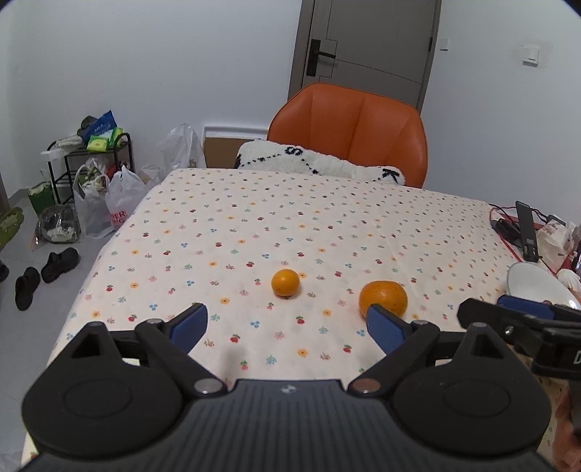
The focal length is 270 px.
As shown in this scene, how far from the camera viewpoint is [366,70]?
1361 mm

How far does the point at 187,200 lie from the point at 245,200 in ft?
0.269

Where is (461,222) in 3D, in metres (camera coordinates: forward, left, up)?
(0.420, -0.316, 0.038)

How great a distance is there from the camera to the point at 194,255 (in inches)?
10.59

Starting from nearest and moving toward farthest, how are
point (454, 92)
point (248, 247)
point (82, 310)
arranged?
point (82, 310) → point (248, 247) → point (454, 92)

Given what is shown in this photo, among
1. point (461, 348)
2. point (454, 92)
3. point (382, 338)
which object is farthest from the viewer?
point (454, 92)

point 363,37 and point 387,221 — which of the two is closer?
point 387,221

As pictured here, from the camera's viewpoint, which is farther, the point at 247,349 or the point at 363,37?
the point at 363,37

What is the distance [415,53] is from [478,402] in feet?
6.306

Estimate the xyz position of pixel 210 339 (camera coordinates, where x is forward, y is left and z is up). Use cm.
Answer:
(19.3, 6.0, -7.4)

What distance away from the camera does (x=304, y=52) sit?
1.283 metres

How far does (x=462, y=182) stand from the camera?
118.5 cm

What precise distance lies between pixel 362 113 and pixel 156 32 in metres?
1.364

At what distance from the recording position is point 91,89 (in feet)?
3.959

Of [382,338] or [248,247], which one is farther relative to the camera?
[248,247]

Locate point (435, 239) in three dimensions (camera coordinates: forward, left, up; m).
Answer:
(0.357, -0.216, 0.006)

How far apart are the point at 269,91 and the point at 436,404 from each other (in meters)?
1.677

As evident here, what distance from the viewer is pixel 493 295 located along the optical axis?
271 millimetres

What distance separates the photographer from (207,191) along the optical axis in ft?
1.254

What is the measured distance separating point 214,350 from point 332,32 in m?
1.688

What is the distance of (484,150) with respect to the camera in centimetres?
100.0

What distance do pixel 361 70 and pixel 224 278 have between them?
64.34 inches

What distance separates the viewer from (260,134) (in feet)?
5.125
